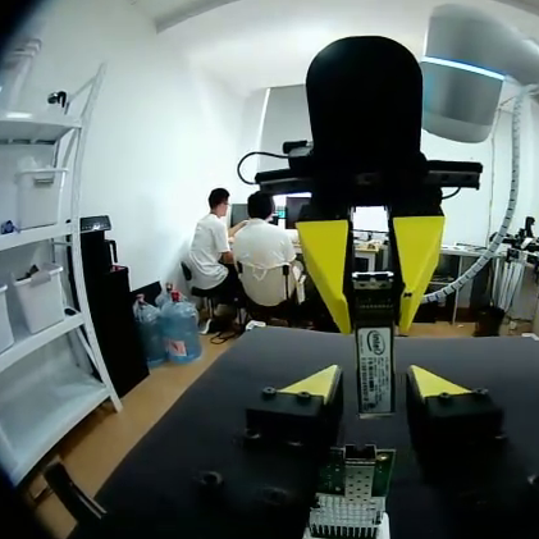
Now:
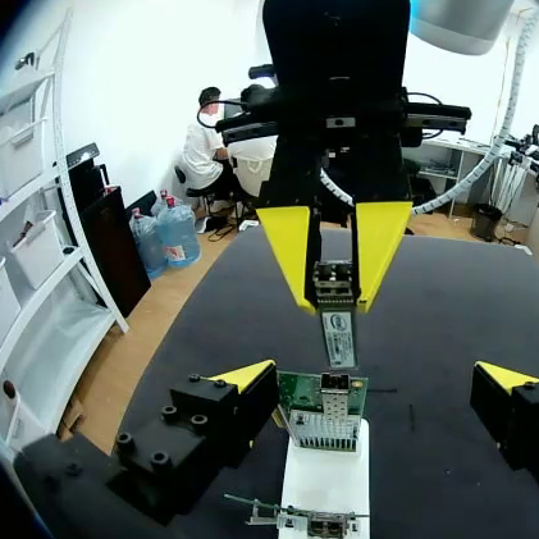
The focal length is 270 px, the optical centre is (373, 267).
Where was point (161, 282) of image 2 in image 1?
[160, 373]
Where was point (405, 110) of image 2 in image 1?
moved
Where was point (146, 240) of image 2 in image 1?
[148, 328]
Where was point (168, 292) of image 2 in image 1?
[166, 384]
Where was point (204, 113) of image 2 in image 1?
[212, 214]
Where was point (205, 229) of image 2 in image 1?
[208, 331]
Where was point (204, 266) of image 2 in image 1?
[206, 363]
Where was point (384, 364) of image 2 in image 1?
[402, 457]
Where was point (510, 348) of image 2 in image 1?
[531, 428]
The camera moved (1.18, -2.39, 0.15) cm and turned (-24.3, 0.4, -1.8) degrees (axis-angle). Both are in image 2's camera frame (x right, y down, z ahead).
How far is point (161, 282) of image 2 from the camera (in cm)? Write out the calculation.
In image 1: (160, 373)
Lens distortion: too large to triangulate
Depth ≈ 141.7 cm
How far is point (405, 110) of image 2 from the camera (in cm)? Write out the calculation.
In image 1: it moved, so can't triangulate
Depth ≈ 12.2 cm
